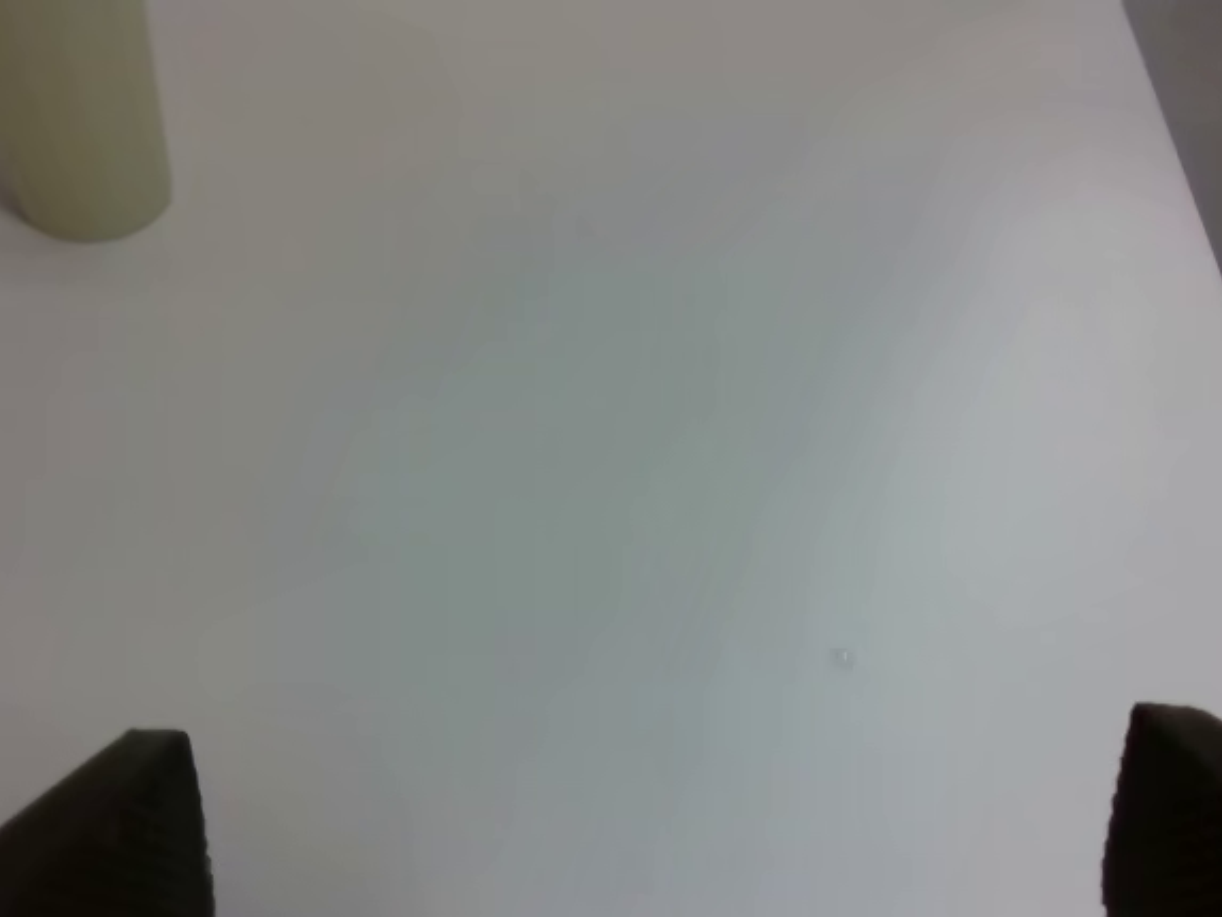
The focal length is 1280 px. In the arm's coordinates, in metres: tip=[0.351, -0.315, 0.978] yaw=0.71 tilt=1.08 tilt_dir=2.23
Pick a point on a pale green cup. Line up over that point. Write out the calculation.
Pale green cup: at (65, 107)
Where the gripper would land: below the picture
Gap right in the picture ≈ -0.168 m
Gap up in the picture ≈ 0.311 m
Picture right, in the arm's axes = (cos(yaw), sin(yaw)) = (cos(0.71), sin(0.71)) = (0.758, 0.652)
Picture up, in the arm's axes = (-sin(yaw), cos(yaw)) = (-0.652, 0.758)
Move = gap right * picture right + gap up * picture up = -0.168 * (0.758, 0.652) + 0.311 * (-0.652, 0.758) = (-0.330, 0.126) m
Target = tip + move = (0.351, -0.315) + (-0.330, 0.126) = (0.021, -0.189) m
Distance to move = sqrt((-0.330)^2 + 0.126^2) = 0.353 m
Lined up to begin with (within 0.02 m)? 0.353 >= 0.02, so no
